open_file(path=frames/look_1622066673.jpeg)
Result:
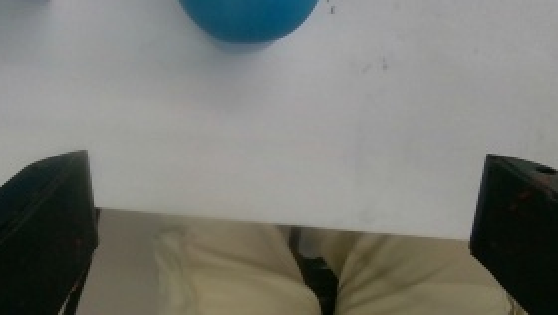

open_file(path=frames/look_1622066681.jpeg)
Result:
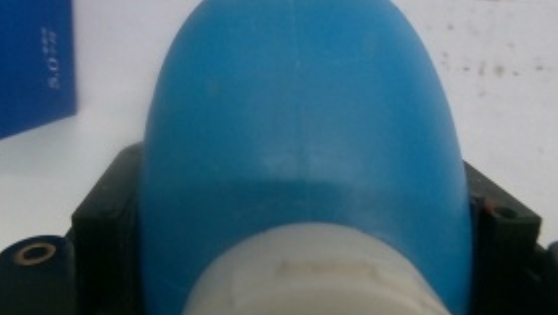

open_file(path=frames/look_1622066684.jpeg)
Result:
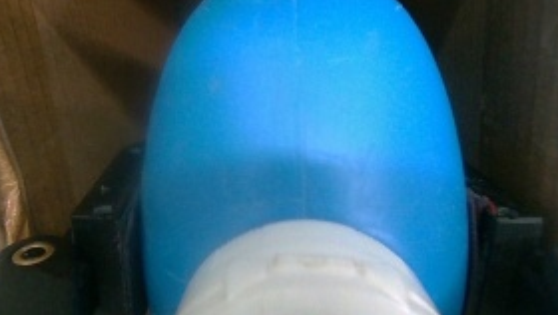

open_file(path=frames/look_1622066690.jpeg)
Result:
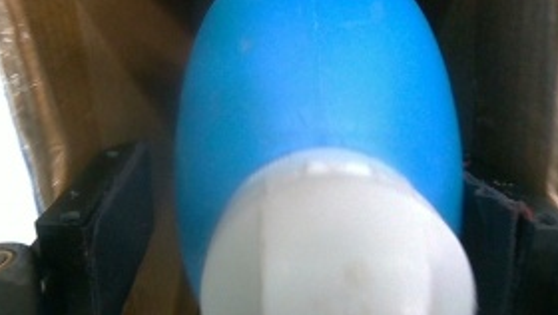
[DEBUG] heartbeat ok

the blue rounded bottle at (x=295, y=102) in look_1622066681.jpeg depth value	3 in
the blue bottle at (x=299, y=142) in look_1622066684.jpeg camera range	3 in
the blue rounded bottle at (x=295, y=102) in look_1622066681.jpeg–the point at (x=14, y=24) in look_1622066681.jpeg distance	7 in
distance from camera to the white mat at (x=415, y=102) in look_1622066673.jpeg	12 in
